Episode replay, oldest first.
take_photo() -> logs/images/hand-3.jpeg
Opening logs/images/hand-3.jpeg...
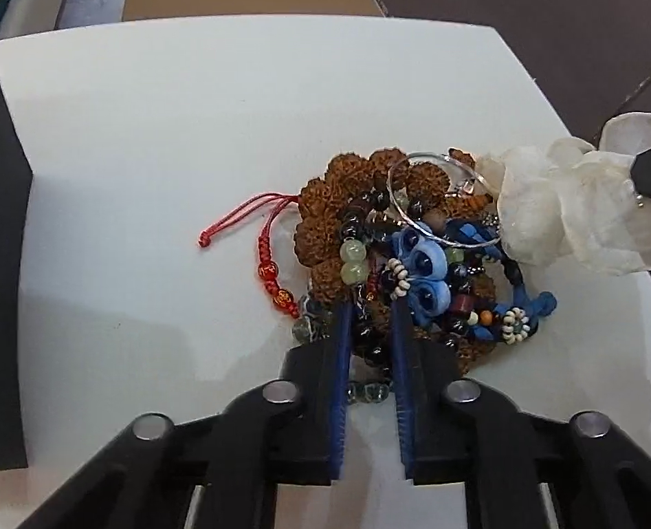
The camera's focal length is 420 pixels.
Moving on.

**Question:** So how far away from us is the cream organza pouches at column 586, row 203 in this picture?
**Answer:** roughly 12.9cm

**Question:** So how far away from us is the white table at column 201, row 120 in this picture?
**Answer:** roughly 17.8cm

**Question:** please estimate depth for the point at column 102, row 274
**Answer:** roughly 14.1cm

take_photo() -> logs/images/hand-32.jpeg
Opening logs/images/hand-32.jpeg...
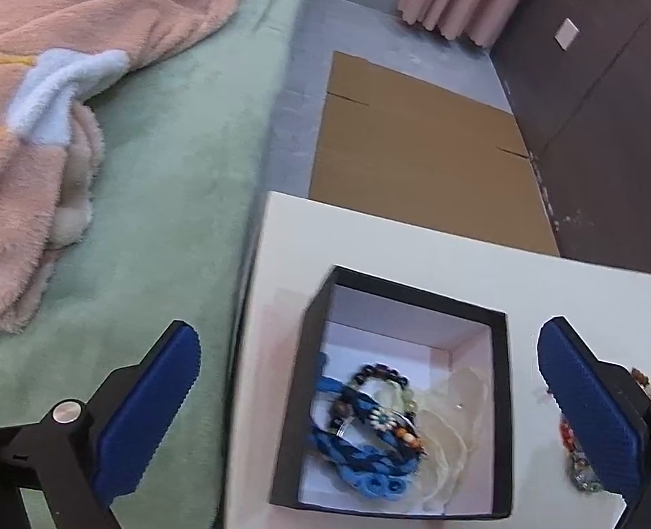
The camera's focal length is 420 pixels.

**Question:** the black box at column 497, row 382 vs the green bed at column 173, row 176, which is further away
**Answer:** the green bed

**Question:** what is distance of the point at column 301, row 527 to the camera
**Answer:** roughly 19.1cm

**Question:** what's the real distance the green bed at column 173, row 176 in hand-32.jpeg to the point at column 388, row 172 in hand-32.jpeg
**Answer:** roughly 79.1cm

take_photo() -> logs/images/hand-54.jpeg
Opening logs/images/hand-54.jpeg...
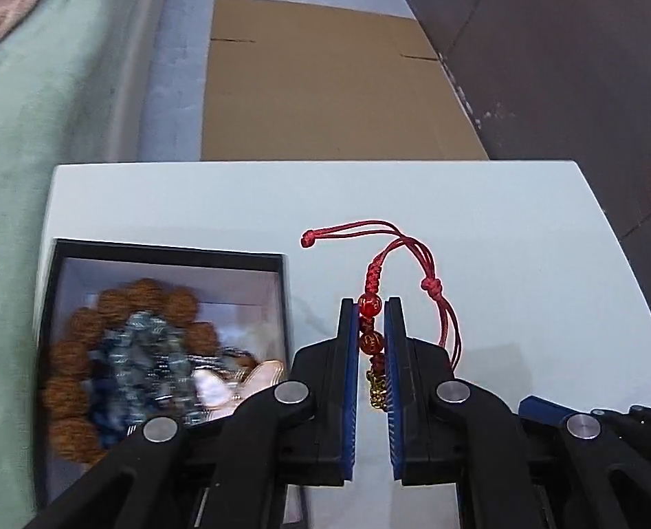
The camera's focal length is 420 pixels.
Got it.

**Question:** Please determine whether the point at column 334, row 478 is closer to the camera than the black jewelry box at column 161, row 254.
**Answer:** yes

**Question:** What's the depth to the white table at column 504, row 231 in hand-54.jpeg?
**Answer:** roughly 29.8cm

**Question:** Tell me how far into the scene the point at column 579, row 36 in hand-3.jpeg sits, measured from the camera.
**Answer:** roughly 51.4cm

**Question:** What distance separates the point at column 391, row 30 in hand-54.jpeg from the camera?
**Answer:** roughly 117.7cm

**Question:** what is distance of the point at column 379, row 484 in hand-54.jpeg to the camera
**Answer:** roughly 20.2cm

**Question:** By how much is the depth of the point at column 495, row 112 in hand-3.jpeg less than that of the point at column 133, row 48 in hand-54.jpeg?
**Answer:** 31.7cm

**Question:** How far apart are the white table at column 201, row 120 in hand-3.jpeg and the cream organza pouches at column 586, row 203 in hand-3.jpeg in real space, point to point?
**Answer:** roughly 16.4cm

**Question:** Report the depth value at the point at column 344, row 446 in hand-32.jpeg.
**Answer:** roughly 20.2cm

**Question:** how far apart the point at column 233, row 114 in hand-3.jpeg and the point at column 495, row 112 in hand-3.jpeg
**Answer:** roughly 15.8cm

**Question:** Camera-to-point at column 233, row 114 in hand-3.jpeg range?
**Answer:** roughly 18.3cm

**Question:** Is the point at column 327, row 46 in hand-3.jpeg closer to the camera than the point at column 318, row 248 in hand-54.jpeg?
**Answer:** yes

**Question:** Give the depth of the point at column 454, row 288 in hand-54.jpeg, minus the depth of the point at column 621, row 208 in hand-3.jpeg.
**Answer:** 14.6cm

